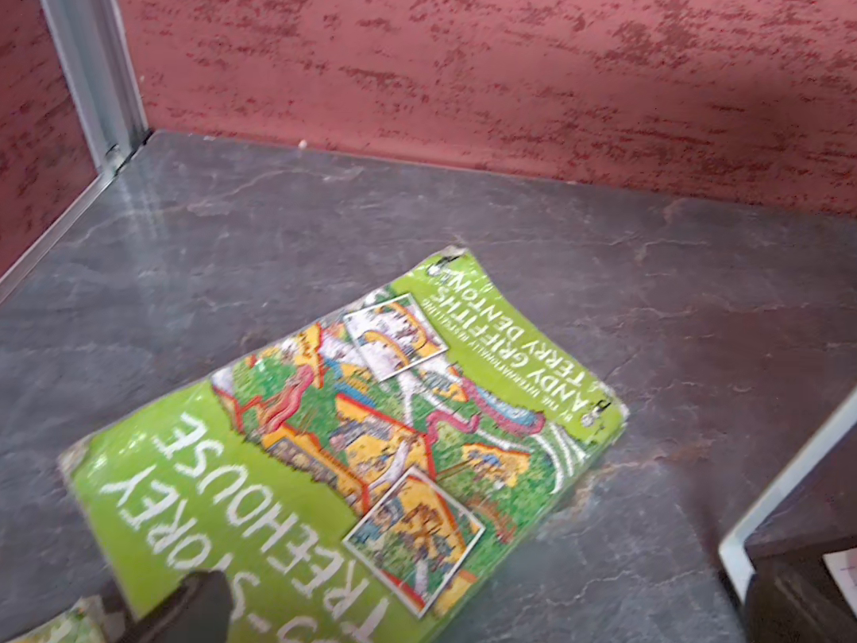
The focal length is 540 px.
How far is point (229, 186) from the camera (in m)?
0.386
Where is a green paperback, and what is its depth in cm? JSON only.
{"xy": [348, 474], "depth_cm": 21.2}
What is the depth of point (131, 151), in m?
0.445
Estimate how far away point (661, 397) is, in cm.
30.5
